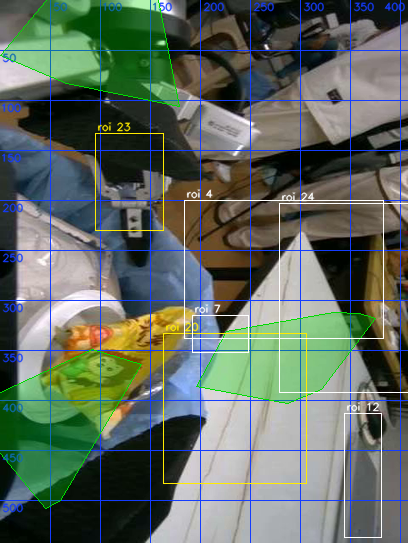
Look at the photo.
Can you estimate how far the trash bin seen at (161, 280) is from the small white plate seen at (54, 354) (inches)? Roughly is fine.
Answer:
4
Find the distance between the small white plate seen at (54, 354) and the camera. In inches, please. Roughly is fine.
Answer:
7
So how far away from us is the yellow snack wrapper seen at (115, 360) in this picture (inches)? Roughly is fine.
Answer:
7
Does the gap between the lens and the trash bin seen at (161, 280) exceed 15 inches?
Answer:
No
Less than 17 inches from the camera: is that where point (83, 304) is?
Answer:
Yes
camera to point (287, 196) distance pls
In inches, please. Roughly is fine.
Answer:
70
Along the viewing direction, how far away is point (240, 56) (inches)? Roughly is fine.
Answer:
76
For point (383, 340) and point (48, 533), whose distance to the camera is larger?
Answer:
point (383, 340)
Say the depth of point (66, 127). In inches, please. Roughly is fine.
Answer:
3
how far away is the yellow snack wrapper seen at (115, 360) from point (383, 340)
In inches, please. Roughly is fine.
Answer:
63
